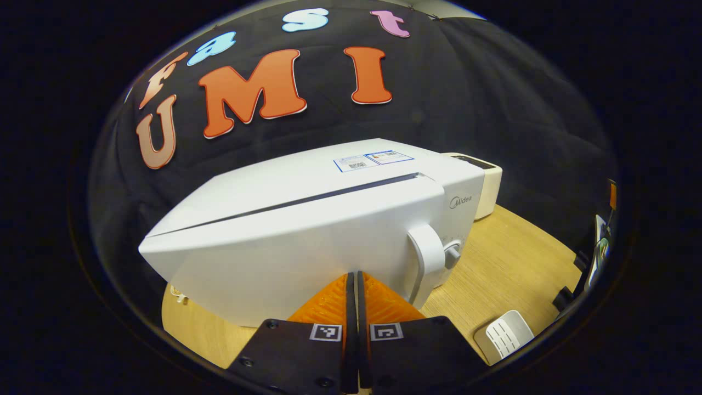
Depth estimate for point (427, 186), please. Give it in centimeters.

It's 13.0 centimetres away.

I'd like the distance from the camera to point (498, 177). Give it in centimeters.

Its depth is about 31.9 centimetres.

What's the distance to point (403, 210) from the camera position in centimeters?

Point (403, 210) sits about 12.3 centimetres away.

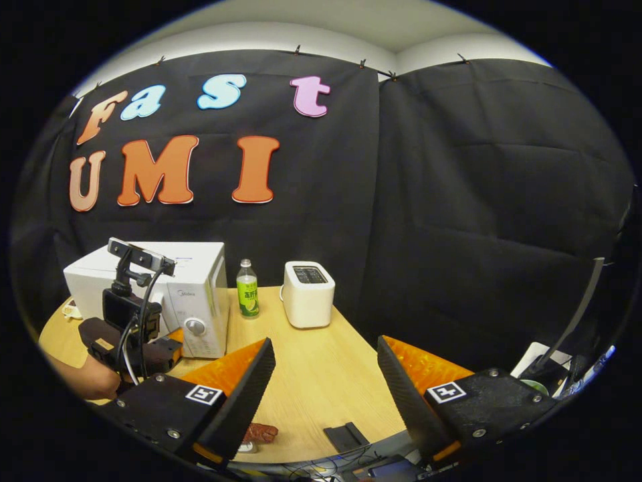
Depth estimate for point (448, 181), please. Give it in centimeters.

It's 62.9 centimetres away.

I'd like the distance from the camera to point (189, 195). Give it in centimeters.

Its depth is about 66.9 centimetres.

What's the distance to point (247, 188) from the camera position in centimeters?

Point (247, 188) sits about 74.5 centimetres away.

